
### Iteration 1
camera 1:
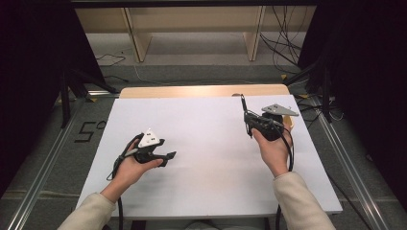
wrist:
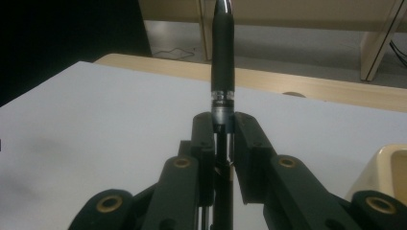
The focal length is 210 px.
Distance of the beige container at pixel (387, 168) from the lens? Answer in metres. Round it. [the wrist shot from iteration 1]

0.12 metres


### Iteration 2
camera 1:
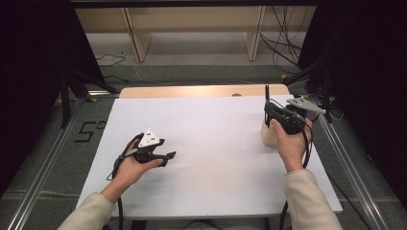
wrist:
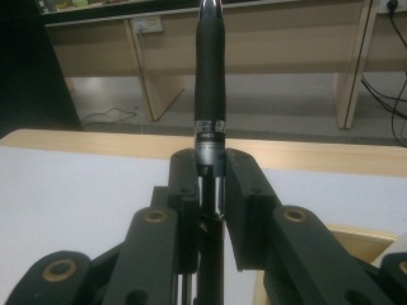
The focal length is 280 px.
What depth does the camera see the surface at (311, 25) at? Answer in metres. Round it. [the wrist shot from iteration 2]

1.39 metres

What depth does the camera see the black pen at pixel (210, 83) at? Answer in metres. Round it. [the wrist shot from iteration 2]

0.09 metres

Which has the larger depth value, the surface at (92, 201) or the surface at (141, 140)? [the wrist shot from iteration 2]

the surface at (141, 140)

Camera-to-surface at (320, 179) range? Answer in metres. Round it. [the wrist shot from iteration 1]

0.23 metres

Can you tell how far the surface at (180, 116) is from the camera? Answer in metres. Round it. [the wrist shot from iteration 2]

1.96 metres

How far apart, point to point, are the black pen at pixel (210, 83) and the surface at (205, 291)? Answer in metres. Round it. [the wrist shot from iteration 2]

0.07 metres

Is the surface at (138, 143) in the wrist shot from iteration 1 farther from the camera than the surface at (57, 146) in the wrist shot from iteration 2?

no

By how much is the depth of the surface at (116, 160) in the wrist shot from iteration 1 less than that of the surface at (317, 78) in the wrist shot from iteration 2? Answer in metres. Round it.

2.00 metres

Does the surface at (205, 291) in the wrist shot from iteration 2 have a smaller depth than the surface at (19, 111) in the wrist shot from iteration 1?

yes

